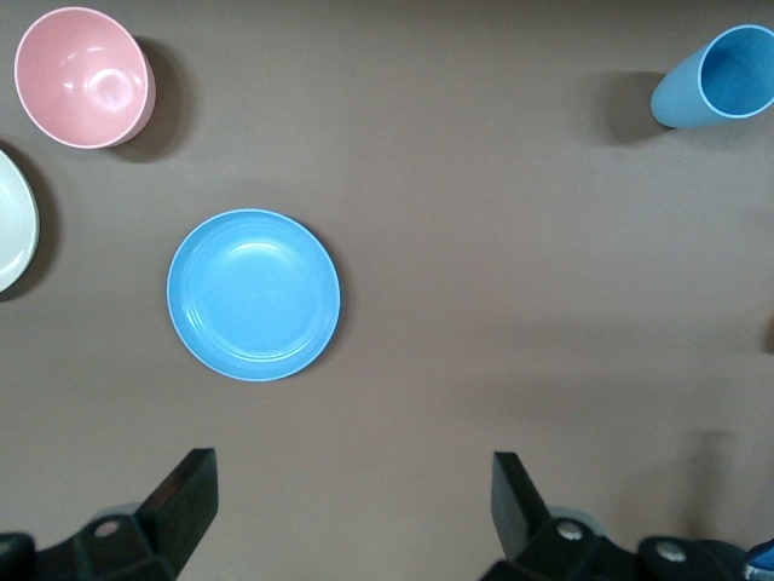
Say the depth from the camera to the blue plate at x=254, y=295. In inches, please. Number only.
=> 21.6
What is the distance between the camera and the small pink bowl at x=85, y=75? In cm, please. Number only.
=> 50.8
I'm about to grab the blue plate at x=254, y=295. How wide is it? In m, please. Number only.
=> 0.197
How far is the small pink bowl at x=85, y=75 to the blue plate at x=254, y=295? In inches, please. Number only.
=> 11.9
